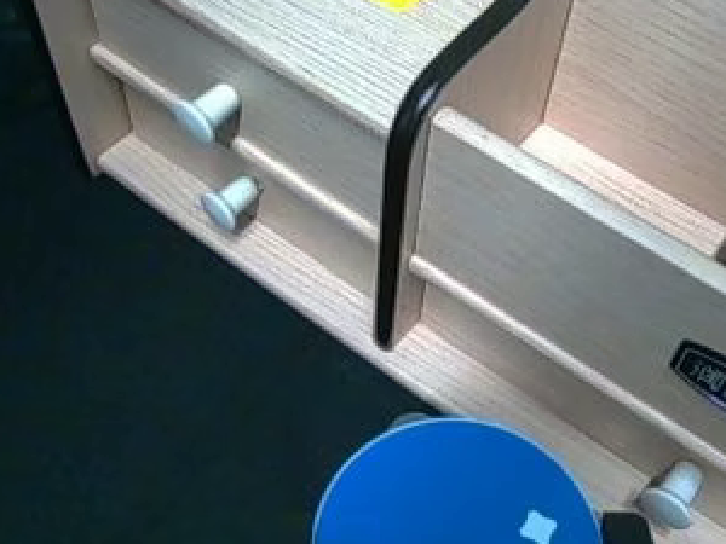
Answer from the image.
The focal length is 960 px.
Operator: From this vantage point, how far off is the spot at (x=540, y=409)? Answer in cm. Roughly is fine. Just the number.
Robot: 24
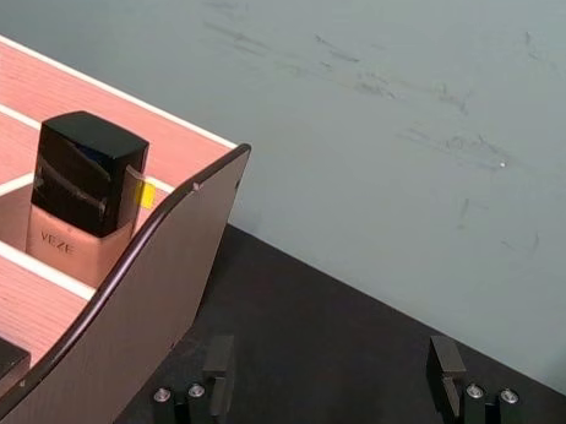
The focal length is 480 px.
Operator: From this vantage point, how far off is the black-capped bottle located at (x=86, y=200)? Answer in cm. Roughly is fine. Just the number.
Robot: 21
